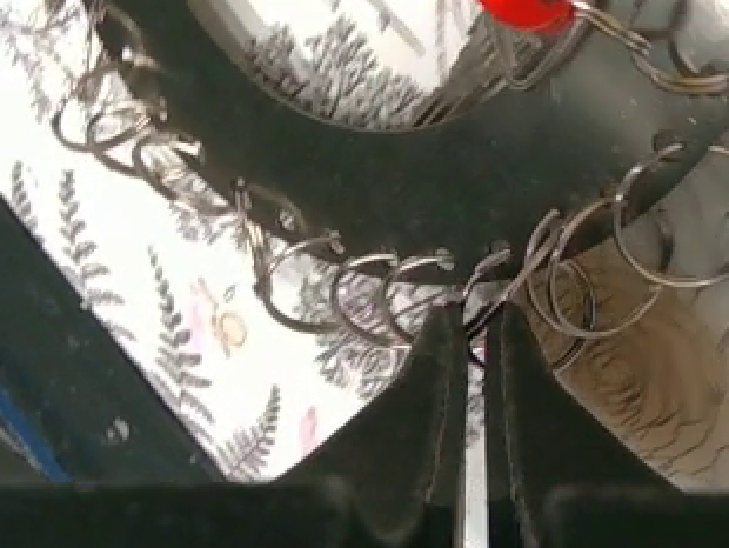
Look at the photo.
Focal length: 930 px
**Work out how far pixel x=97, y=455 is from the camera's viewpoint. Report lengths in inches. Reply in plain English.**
The z-distance from the camera to pixel x=97, y=455 is 10.6 in.

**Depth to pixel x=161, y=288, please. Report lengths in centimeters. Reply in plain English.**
In this image, the depth of pixel x=161, y=288 is roughly 21.9 cm.

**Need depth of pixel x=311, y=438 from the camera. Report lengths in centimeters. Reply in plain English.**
Pixel x=311, y=438 is at a depth of 20.6 cm.

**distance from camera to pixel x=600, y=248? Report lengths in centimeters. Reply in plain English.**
From the viewpoint of this photo, pixel x=600, y=248 is 14.2 cm away.

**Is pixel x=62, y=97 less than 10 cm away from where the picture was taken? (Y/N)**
N

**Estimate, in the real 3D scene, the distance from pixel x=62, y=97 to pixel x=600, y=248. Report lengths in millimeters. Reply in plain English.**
The segment joining pixel x=62, y=97 and pixel x=600, y=248 has a length of 133 mm.

